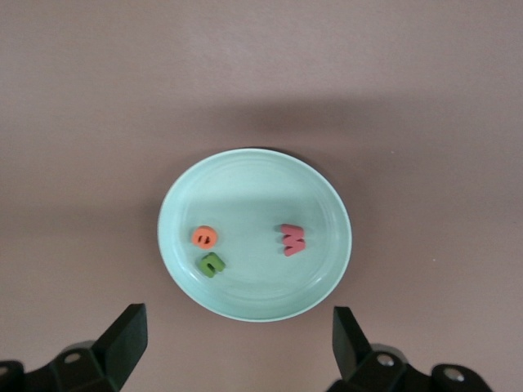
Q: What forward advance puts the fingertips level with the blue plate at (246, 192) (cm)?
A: Estimated 17.2cm.
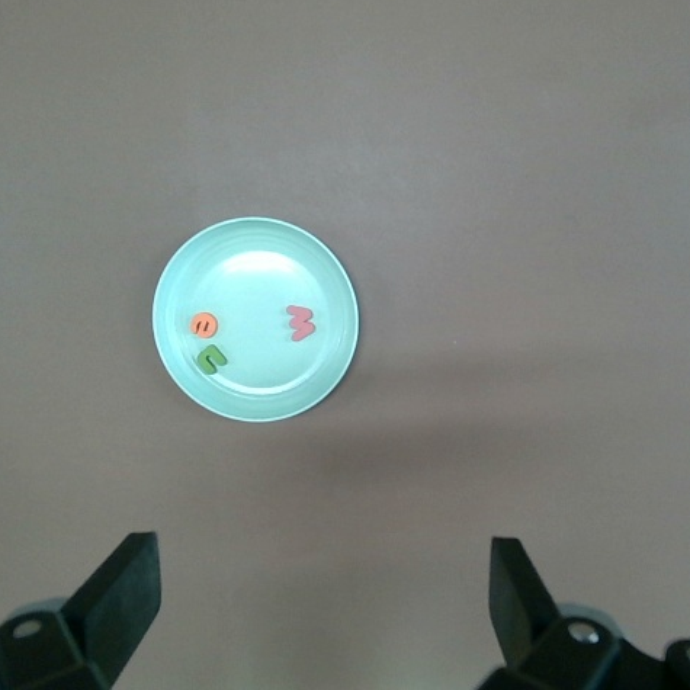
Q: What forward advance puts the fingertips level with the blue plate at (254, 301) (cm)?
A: Estimated 40.4cm.
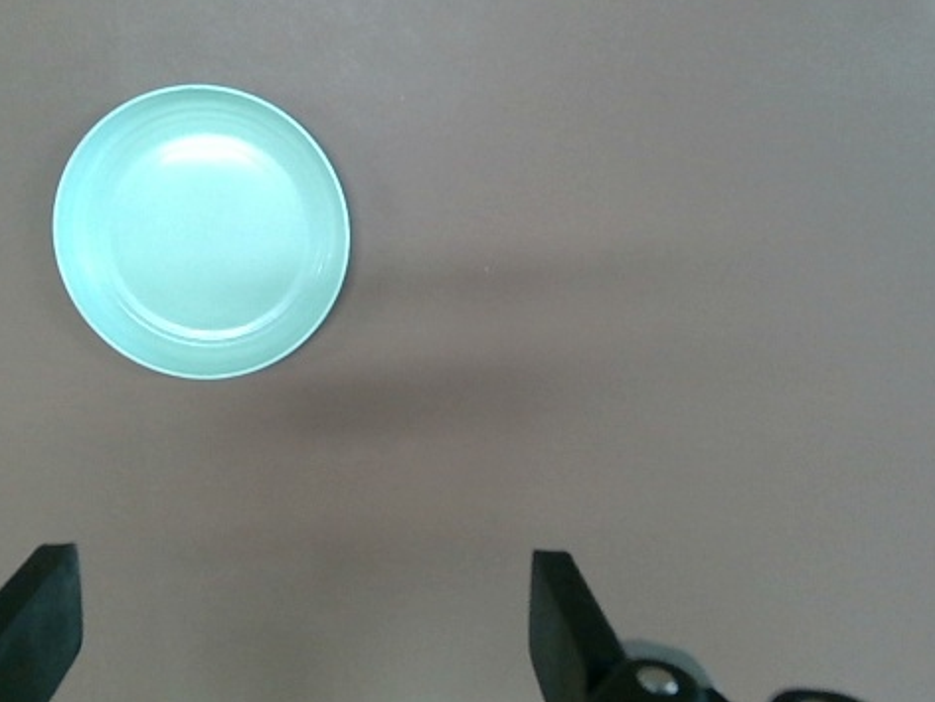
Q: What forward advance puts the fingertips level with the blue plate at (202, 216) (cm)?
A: Estimated 37.6cm.
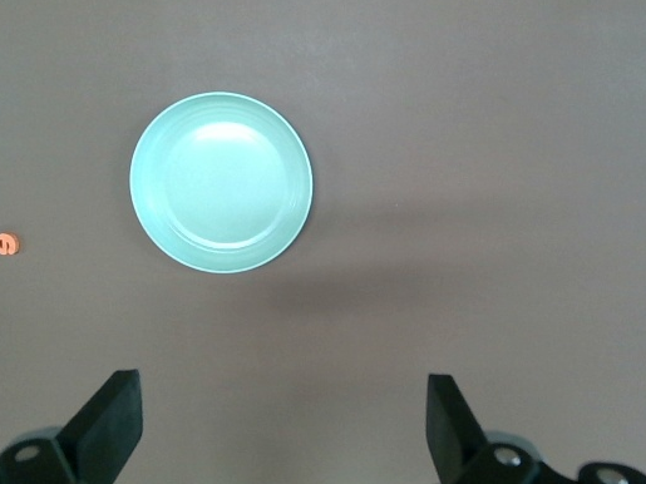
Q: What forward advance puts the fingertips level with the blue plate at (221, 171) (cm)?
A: Estimated 39.1cm.
